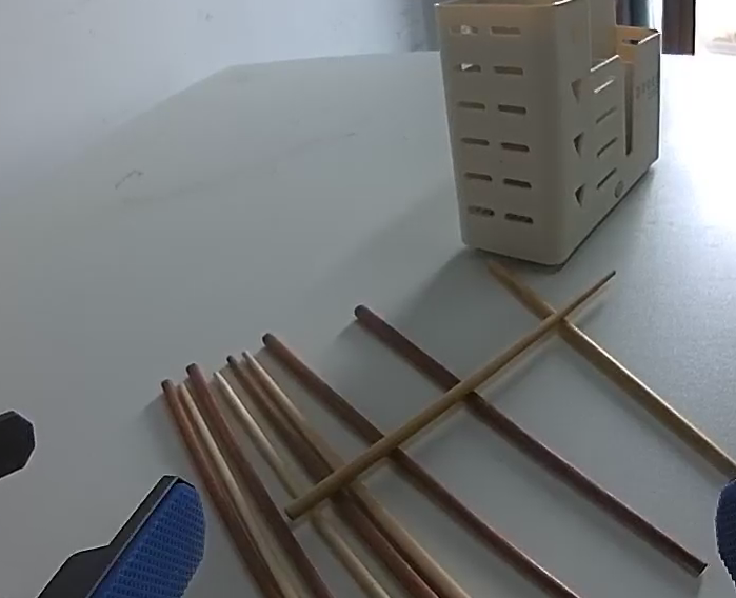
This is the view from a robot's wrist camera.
Tell me how far into the scene the surface at (462, 191) sits, measured from the camera. In cm, please. Leave out the unit.
Answer: 39.9
Which is closest to the camera between the surface at (538, 362) and the surface at (98, 33)?
Answer: surface at (538, 362)
Guess how far the surface at (735, 279) is from the lens. In cm, please. Leave out the unit.
Answer: 34.8
What's the distance between the surface at (98, 33) and the surface at (538, 362)? In cm, please. Leave out the unit.
Answer: 95.4
How far is the surface at (399, 351) from where the picture was taken? In cm, please. Leave out the unit.
Answer: 34.7
How far is the surface at (627, 52) from where the picture was taken? In cm, please. Leave out the unit.
Answer: 42.0
